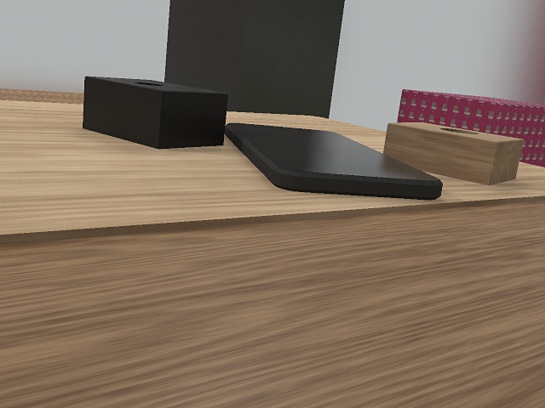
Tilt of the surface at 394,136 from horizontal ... 90 deg
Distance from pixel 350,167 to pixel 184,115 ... 96mm
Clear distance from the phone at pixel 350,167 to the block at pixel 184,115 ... 6mm
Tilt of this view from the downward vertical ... 76 deg
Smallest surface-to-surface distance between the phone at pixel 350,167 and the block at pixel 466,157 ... 8mm
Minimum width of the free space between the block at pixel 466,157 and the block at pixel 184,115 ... 90mm
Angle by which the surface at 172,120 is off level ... 90 deg
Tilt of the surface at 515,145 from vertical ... 1 deg
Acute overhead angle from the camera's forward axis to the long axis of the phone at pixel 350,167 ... 14 deg
